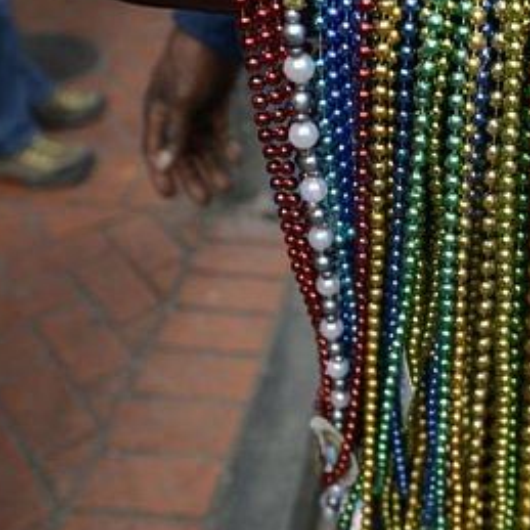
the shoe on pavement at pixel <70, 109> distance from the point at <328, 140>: 2.32 metres
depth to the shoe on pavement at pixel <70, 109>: 3.68 metres
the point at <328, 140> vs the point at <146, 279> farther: the point at <146, 279>
